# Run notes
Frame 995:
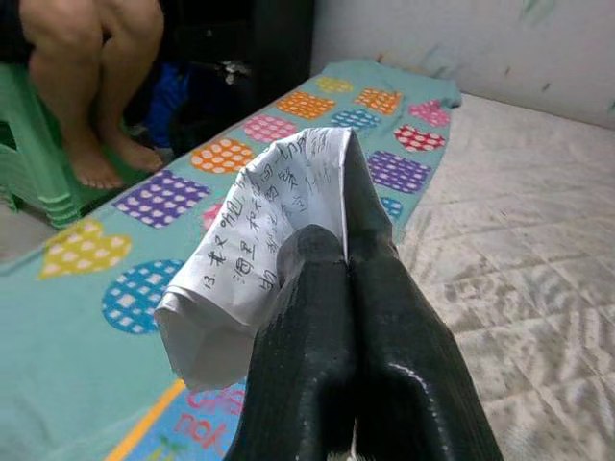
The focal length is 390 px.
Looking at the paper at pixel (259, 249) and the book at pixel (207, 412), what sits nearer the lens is the paper.
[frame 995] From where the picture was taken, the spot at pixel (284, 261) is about 10 centimetres away.
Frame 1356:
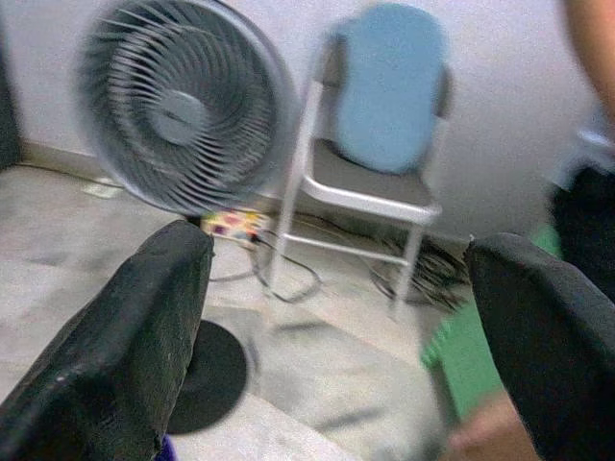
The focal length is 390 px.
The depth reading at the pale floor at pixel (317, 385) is 96 centimetres.
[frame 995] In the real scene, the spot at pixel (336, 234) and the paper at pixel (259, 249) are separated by 2 centimetres, point to point.
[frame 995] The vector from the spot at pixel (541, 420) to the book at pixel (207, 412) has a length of 38 centimetres.
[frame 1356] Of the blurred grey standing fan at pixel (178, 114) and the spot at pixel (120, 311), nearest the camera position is the spot at pixel (120, 311).
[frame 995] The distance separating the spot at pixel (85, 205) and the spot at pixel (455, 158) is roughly 103 centimetres.
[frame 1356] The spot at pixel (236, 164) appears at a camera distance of 48 centimetres.
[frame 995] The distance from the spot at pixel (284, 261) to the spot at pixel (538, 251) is 71 centimetres.
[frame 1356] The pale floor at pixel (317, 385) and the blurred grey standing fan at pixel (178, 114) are 75 centimetres apart.
